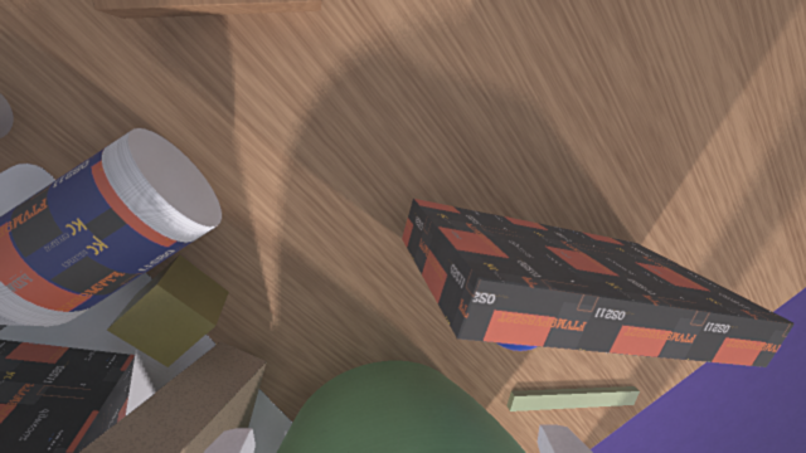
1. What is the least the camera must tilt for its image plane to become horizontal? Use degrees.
24 deg
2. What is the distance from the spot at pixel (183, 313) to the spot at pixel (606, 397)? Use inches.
15.3 in
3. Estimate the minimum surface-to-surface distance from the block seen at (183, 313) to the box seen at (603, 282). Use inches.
5.0 in
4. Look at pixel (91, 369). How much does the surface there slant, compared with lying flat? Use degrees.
90 deg
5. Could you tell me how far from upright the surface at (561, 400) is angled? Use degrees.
88 deg
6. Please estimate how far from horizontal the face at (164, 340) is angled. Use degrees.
0 deg
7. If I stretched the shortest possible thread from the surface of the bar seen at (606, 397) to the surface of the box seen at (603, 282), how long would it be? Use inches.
5.0 in
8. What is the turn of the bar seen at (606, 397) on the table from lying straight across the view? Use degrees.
9 deg
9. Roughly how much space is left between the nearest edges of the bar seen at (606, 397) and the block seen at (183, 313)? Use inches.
10.5 in
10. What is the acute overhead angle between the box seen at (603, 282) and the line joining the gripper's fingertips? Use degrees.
15 deg
